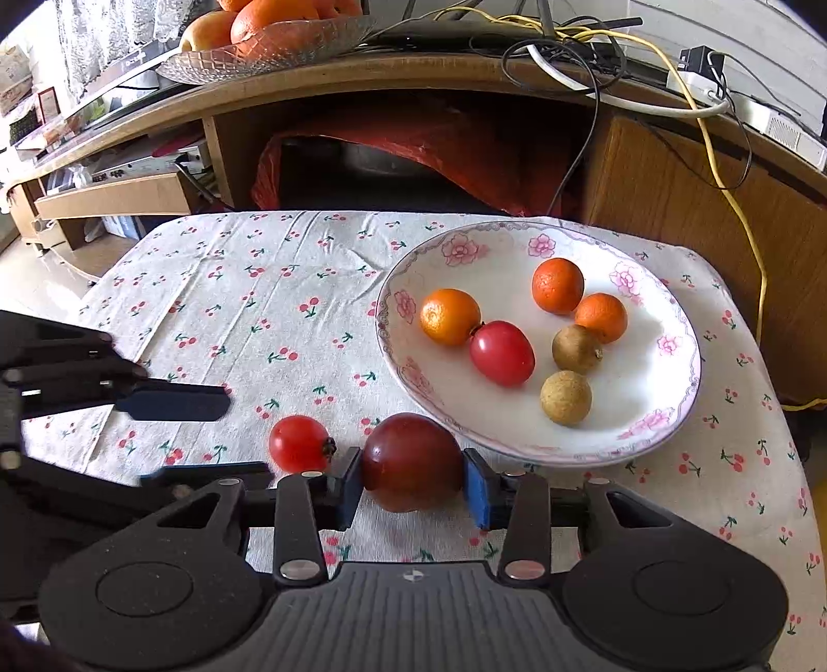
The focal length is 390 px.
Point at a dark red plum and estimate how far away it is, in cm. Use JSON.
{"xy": [411, 460], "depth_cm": 12.2}
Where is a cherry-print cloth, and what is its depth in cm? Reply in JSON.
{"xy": [232, 289], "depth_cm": 25.6}
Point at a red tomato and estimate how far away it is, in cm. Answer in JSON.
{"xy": [502, 353], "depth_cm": 17.9}
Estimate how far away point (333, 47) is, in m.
0.262
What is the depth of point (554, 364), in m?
0.200
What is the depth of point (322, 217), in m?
0.306
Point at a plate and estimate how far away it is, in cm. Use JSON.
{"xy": [671, 413], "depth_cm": 14.7}
